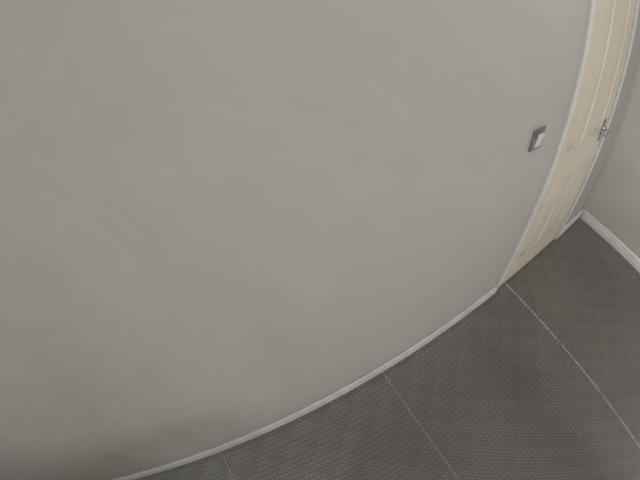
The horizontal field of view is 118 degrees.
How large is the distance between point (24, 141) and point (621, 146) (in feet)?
9.570

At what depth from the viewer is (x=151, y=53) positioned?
286 mm

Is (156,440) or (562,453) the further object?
(562,453)

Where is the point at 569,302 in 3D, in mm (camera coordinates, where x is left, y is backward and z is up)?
(-1688, -1605, -423)

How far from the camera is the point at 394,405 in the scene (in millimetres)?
1428

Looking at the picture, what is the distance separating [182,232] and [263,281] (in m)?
0.224

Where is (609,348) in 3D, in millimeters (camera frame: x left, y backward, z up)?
(-1886, -1315, -707)

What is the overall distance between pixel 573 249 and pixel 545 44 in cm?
198.2

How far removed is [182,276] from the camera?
20.81 inches

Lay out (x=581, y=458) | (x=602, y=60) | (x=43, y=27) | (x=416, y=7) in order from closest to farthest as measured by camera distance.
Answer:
1. (x=43, y=27)
2. (x=416, y=7)
3. (x=602, y=60)
4. (x=581, y=458)

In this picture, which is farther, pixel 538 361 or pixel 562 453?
pixel 538 361

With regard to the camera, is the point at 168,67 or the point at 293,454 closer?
the point at 168,67

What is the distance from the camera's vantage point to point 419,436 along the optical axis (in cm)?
129.4

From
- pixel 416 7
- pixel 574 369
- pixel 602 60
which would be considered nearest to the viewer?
pixel 416 7

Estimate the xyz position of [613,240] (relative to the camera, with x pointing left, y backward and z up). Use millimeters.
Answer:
(-2451, -1782, -4)

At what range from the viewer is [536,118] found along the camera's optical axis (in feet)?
2.512

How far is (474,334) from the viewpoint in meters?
1.617

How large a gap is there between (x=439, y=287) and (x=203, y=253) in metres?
0.961

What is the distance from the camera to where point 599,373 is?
123.9cm

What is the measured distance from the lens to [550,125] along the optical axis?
0.840 metres

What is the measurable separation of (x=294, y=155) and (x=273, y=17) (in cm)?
21.9

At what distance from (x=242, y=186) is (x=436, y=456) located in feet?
5.031

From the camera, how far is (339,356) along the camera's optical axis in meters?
1.131
